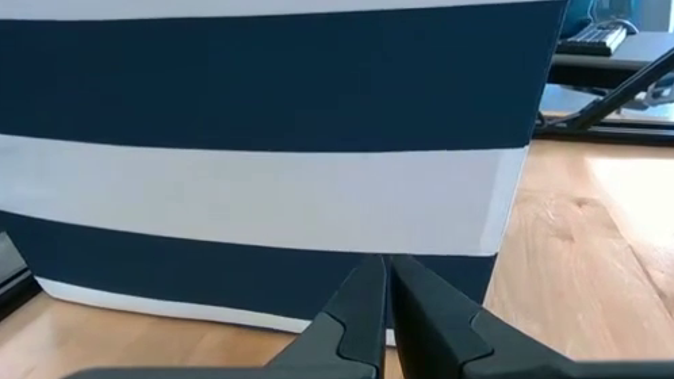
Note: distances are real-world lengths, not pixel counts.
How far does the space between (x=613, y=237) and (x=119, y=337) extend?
0.447 meters

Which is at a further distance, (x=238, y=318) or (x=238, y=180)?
(x=238, y=318)

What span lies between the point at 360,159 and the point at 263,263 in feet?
0.331

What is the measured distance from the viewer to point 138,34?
20.3cm

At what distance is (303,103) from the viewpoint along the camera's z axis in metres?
0.209

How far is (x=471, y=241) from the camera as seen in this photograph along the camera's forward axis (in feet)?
0.783

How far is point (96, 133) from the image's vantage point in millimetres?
243

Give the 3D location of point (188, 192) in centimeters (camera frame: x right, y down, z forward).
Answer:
(-8.6, 0.2, 25.4)

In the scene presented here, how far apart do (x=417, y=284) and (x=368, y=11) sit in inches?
5.26

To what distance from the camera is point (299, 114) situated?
21.3 centimetres

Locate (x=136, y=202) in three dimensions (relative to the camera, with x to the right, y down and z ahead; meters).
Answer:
(-0.123, 0.008, 0.268)

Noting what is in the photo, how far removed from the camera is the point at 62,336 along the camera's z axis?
12.83 inches

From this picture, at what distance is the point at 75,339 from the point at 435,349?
1.114ft

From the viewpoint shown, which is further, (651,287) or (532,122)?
(651,287)

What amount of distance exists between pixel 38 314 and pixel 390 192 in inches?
12.10

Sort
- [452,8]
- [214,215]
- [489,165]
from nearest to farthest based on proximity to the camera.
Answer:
[452,8]
[489,165]
[214,215]

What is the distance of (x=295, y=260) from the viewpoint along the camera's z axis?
269mm

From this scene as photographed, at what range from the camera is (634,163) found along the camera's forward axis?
0.582 m

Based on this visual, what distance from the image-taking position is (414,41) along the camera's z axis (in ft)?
0.610

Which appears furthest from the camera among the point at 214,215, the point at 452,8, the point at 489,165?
the point at 214,215

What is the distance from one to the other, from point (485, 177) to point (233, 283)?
0.176 meters

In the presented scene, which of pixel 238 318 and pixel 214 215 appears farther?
pixel 238 318

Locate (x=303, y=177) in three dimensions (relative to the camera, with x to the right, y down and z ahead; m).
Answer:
(-0.018, -0.006, 0.233)
